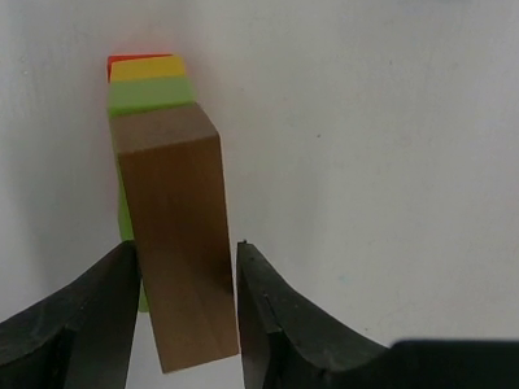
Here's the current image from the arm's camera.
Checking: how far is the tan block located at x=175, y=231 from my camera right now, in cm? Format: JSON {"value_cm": 13.1}
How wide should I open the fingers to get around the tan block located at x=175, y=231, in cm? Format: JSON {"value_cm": 2.4}
